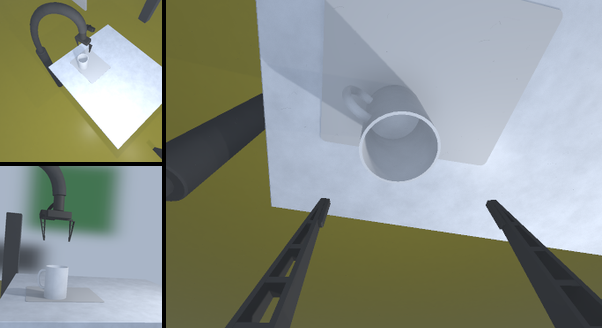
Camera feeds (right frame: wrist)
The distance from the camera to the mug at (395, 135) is 32.2 cm.
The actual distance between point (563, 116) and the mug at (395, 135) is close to 25.9 cm.
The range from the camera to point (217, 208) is 158.6 cm.
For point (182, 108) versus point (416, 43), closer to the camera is point (416, 43).
